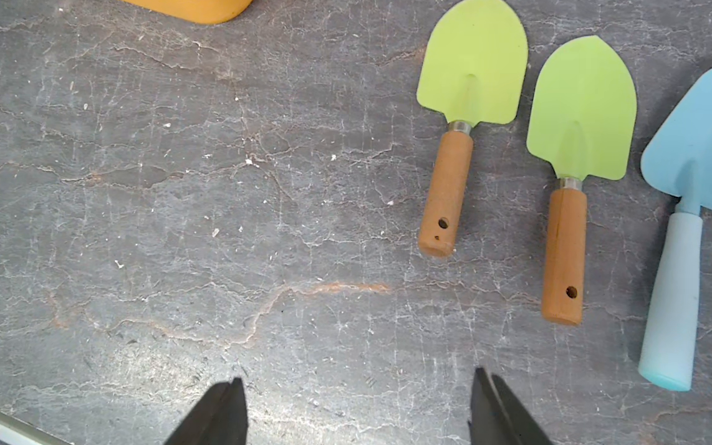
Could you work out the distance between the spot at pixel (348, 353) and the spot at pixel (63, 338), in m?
About 0.209 meters
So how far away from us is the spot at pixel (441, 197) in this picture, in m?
About 0.273 meters
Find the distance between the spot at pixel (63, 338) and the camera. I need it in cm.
About 31.2 centimeters
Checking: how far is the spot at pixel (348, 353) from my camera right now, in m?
About 0.300 meters
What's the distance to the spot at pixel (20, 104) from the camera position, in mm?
About 330 millimeters
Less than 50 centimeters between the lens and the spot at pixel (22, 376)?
Yep
